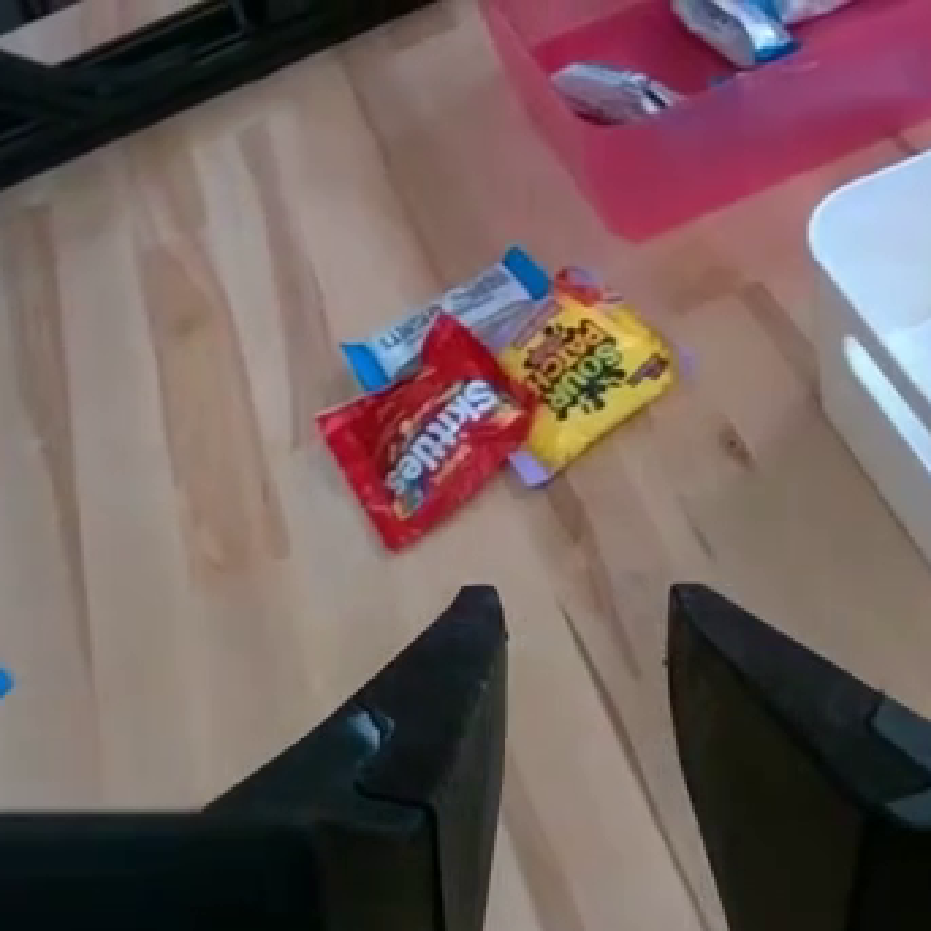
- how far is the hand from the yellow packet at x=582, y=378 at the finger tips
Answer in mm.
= 240
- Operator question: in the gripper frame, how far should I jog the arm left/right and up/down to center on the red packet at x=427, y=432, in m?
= left 0.047; down 0.046
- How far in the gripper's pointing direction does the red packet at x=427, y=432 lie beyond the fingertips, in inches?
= 9.1
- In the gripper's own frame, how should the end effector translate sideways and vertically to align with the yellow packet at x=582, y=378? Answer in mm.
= right 13; down 26
